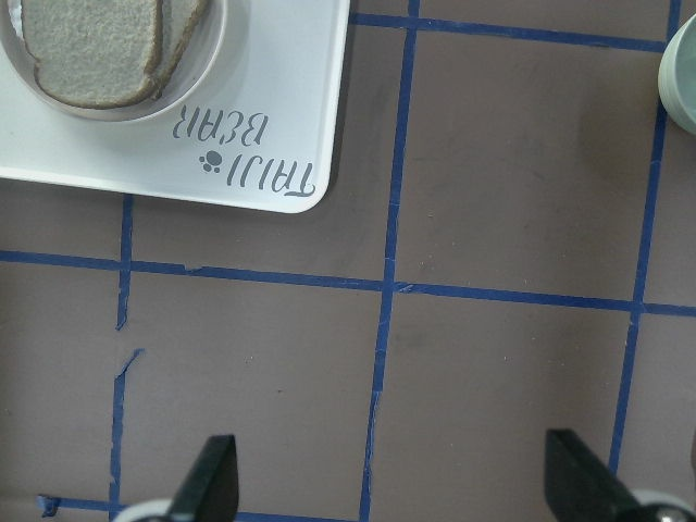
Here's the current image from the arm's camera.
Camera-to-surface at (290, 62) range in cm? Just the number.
45.2

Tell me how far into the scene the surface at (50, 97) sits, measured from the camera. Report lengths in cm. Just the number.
43.2

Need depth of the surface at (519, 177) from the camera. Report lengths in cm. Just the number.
46.4

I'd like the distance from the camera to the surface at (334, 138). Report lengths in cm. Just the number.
45.9

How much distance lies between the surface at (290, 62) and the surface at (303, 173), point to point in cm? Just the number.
9.9

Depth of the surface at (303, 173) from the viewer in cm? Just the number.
46.1

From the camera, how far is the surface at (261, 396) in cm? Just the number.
48.0

